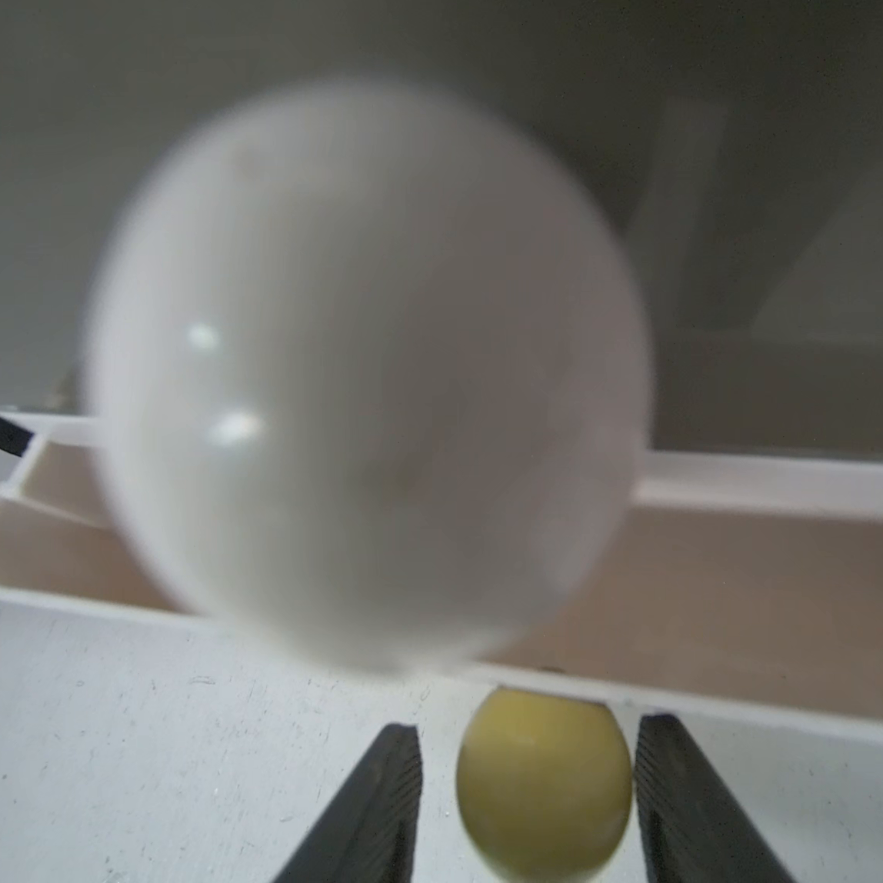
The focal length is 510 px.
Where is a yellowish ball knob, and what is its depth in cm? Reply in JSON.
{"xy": [546, 759], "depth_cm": 8.1}
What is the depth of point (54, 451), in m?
0.096
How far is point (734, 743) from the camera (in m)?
0.168
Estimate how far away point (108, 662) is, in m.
0.222
